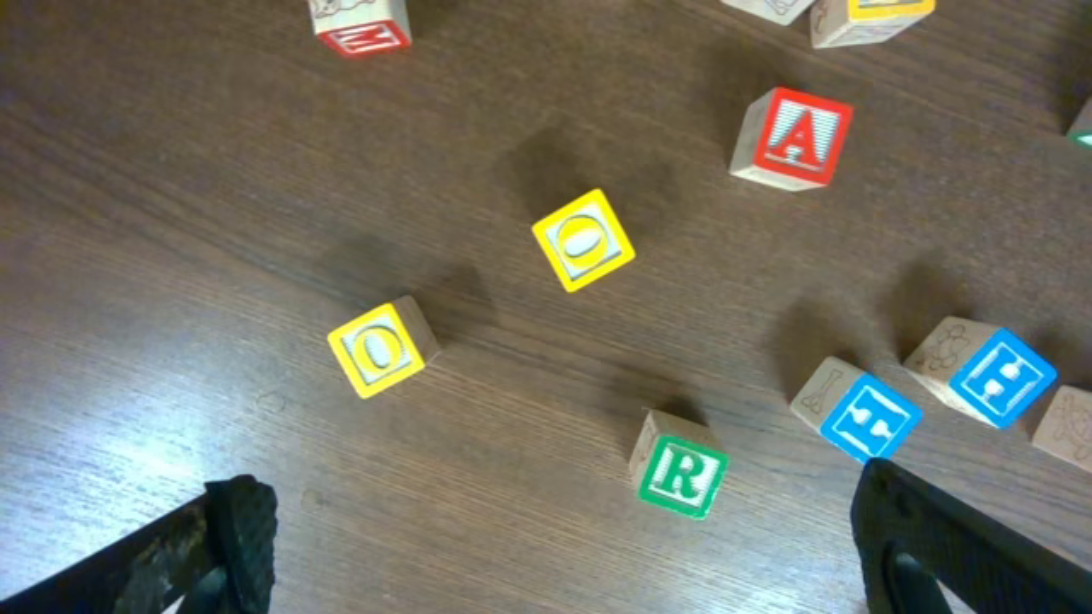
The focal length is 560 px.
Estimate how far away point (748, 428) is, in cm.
25.0
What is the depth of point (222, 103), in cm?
24.2
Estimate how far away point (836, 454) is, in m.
0.250
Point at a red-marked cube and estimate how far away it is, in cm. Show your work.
Location: (362, 26)
Opposite edges: (314, 28), (408, 28)
Span in the image = 408 − 314 = 94 px
Actual span ≈ 3.5 cm
Distance = focal length × actual span ÷ span in the image = 560 × 3.5 ÷ 94 = 20.9 cm
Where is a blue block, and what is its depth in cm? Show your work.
Location: (1007, 376)
Opposite edges: (974, 408), (1031, 352)
Span in the image = √((1031 − 974)² + (408 − 352)²) = 80 px
Actual span ≈ 3.0 cm
Distance = focal length × actual span ÷ span in the image = 560 × 3.0 ÷ 80 = 21.0 cm
